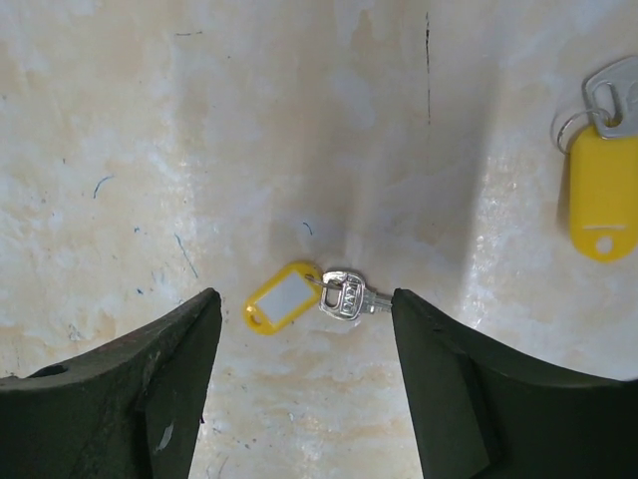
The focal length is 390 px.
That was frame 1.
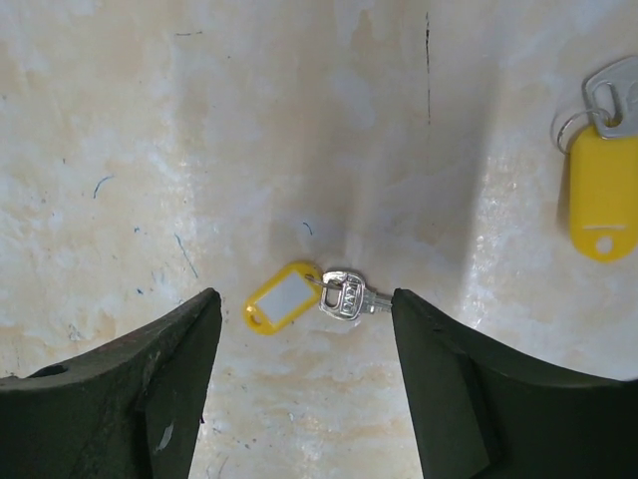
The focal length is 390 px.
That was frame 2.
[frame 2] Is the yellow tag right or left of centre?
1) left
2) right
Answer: 2
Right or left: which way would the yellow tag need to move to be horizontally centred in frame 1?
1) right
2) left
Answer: 2
